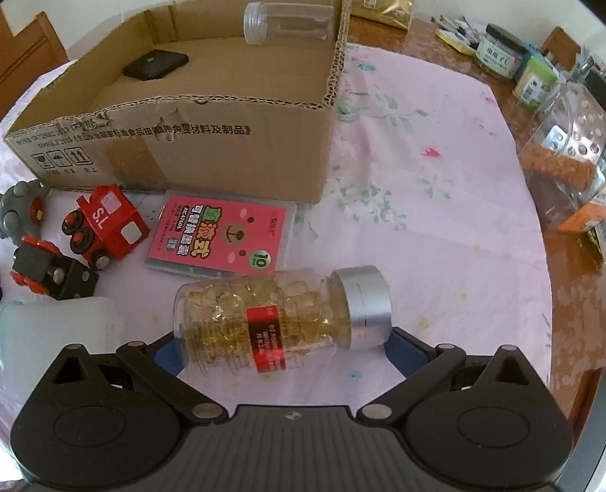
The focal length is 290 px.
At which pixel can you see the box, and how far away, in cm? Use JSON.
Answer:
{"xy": [225, 124], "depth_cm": 12.0}

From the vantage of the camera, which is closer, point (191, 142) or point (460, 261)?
point (191, 142)

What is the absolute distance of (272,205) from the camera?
17.1cm

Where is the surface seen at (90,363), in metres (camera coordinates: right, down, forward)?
(-0.064, 0.034, 0.063)

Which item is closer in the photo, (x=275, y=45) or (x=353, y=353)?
(x=353, y=353)

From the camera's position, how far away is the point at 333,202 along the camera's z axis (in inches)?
7.15

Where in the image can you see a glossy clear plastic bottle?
[264,319]

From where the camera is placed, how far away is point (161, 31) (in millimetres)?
257

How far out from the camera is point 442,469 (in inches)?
1.34

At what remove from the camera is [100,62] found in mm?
198

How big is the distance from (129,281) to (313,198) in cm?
12.5

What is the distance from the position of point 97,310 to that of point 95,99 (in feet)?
0.797

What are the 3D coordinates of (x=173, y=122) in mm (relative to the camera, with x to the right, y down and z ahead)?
(-62, -61, 120)

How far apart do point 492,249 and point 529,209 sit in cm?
7.5

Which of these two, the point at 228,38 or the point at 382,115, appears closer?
the point at 382,115

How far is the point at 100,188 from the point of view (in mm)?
155

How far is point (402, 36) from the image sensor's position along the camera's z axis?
32.9cm

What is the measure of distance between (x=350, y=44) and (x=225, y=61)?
158 millimetres

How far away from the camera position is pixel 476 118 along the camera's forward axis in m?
0.243
